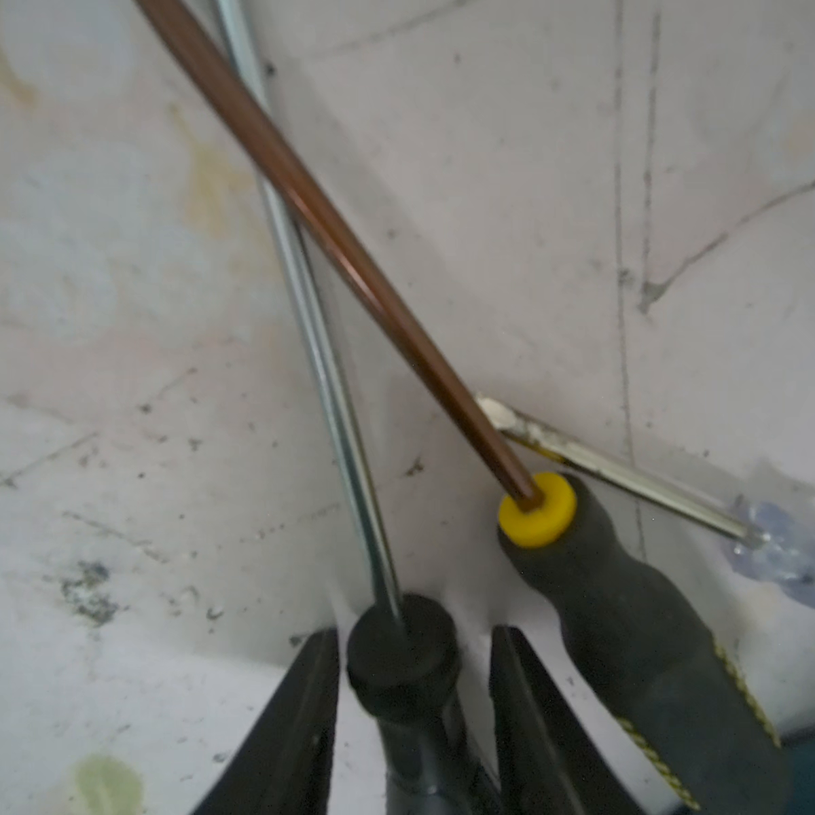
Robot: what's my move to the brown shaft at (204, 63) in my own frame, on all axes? 0.027 m to the left, 0.097 m up and 0.007 m forward.
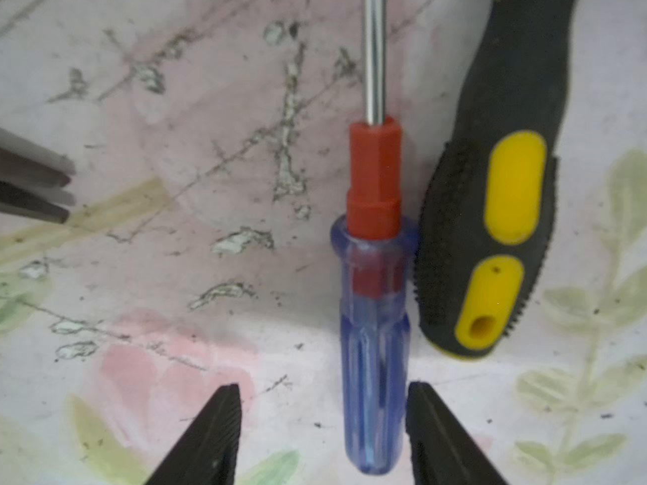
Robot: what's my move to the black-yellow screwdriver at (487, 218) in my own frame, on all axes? 0.031 m to the right, 0.059 m up and 0.005 m back.
